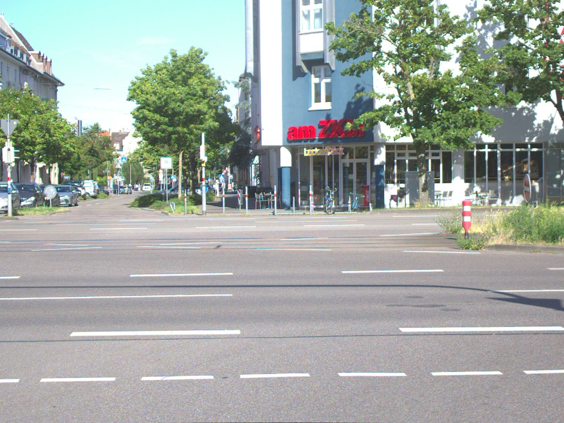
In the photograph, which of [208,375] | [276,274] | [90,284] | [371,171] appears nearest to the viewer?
[208,375]

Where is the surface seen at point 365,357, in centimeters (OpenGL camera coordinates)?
(67, -117, -976)

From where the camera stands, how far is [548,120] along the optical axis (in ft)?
185

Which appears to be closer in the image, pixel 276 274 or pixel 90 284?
pixel 90 284

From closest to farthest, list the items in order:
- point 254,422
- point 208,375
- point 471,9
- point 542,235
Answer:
point 254,422 < point 208,375 < point 542,235 < point 471,9

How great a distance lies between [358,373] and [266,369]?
70 cm

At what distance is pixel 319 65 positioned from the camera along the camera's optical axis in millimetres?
56025

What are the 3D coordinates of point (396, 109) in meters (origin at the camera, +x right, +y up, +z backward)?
(4.45, 3.96, -47.08)

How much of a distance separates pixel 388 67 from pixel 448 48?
967cm

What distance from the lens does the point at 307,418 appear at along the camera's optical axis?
741 centimetres

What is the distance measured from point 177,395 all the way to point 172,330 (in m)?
3.12

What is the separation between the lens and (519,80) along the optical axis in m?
51.2

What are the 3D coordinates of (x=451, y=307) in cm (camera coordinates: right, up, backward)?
(183, -103, -1306)

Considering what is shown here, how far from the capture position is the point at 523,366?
934 cm

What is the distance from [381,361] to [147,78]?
7074 centimetres

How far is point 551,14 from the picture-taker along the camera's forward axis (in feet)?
165

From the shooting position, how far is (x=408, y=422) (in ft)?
24.0

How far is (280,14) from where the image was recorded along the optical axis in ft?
187

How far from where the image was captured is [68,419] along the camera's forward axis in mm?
7489

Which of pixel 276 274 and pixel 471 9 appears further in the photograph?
pixel 471 9

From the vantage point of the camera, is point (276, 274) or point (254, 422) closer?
point (254, 422)

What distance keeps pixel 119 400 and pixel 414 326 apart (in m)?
4.21

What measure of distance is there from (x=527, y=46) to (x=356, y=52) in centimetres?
765
